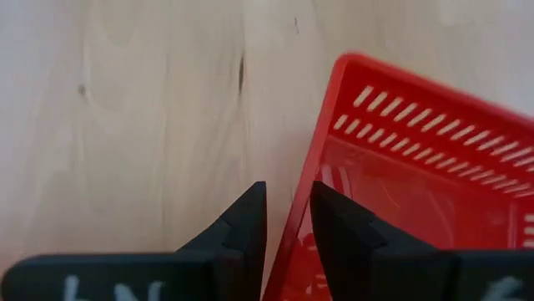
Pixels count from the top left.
Is the gripper's aim off the red basket at [423, 151] by no more than 5 centimetres? Answer yes or no.
=> No
How deep is the red basket at [423, 151] relative to the fingertips, in the gripper's pointing direction?
=> 4.3 centimetres
